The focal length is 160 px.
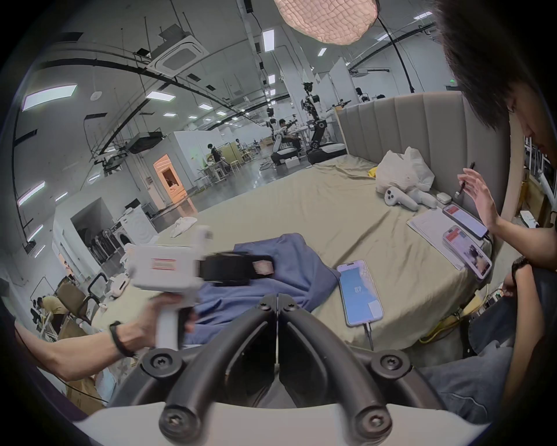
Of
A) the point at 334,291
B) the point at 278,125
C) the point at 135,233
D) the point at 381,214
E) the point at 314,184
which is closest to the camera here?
the point at 334,291

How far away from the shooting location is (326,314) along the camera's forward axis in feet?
0.943

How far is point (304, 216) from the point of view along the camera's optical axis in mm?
625

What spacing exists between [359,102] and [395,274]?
9.207 feet

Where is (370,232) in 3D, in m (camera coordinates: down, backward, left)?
(0.025, -0.424, -0.262)

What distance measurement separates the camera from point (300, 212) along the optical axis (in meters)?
0.663

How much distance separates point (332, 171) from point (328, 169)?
0.083 metres

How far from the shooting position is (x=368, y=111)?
0.550m

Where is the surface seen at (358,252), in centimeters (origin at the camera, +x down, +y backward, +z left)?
(7.5, -38.4, -20.4)

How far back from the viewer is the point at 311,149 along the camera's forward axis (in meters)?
2.645

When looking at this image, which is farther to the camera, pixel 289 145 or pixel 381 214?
pixel 289 145

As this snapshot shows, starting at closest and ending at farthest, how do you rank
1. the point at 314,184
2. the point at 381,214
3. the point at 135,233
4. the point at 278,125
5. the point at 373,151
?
1. the point at 381,214
2. the point at 373,151
3. the point at 314,184
4. the point at 135,233
5. the point at 278,125

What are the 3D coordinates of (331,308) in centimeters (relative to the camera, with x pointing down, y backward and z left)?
(17.2, -29.5, -10.8)

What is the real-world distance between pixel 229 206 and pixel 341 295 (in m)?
0.949

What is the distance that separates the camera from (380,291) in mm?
278

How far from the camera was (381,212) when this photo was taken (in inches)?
18.34

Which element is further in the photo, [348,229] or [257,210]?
[257,210]

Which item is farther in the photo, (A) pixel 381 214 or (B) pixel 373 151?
(B) pixel 373 151

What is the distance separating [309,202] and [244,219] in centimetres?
32.9

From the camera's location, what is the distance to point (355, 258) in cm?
37.4

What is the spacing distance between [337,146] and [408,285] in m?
2.791

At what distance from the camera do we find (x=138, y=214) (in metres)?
2.307

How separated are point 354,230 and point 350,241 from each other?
50 mm
